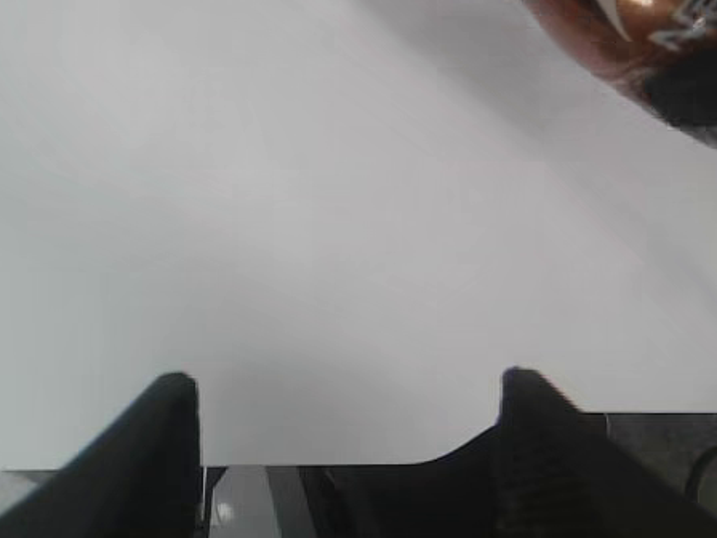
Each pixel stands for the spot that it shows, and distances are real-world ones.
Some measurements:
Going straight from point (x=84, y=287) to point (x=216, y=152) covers 8cm.
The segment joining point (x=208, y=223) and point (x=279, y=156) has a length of 4cm.
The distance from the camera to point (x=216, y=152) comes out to 33cm.
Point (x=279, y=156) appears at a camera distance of 34cm.
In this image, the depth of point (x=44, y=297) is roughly 33cm.
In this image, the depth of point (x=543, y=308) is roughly 37cm.
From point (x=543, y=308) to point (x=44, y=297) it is 22cm.
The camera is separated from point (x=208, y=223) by 34cm.
